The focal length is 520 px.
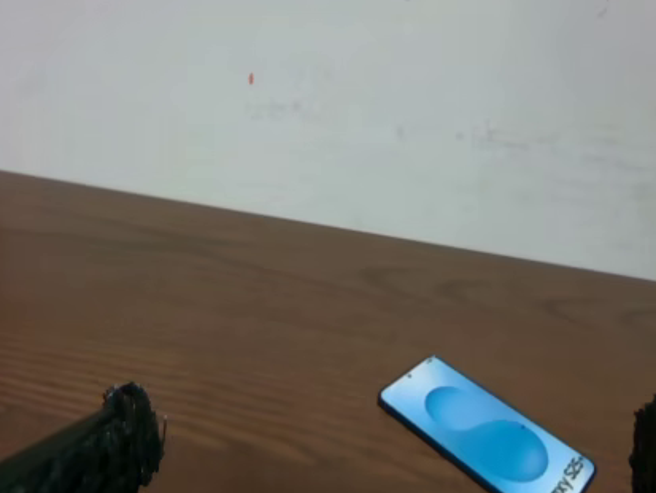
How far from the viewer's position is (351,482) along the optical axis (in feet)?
1.113

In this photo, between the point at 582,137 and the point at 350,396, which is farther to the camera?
the point at 582,137

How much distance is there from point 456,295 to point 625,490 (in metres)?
0.249

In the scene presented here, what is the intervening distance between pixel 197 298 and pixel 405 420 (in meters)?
0.234

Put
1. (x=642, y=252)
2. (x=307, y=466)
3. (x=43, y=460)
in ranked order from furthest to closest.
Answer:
(x=642, y=252) > (x=307, y=466) > (x=43, y=460)

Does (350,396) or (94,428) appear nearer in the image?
(94,428)

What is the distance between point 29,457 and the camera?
2.94 inches

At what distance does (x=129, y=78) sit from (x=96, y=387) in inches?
14.75

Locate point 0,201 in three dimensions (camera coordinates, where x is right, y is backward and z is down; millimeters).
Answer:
(-371, -641, -52)

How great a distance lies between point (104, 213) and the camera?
25.06 inches

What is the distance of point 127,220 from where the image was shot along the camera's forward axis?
2.067ft

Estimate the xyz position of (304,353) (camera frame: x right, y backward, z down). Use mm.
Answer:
(-19, -448, 92)

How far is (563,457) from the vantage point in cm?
35.6

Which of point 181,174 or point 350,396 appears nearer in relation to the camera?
point 350,396

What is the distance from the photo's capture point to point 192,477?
33.7 centimetres

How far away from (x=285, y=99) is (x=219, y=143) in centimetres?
10.0

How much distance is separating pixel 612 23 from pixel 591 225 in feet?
0.757

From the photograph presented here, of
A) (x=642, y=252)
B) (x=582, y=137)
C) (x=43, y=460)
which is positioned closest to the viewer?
(x=43, y=460)

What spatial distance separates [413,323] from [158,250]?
11.14 inches

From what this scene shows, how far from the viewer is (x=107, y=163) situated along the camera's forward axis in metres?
0.680

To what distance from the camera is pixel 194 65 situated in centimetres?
60.2

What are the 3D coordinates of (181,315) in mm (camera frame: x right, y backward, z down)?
(-129, -483, 62)

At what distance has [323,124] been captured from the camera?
606 millimetres
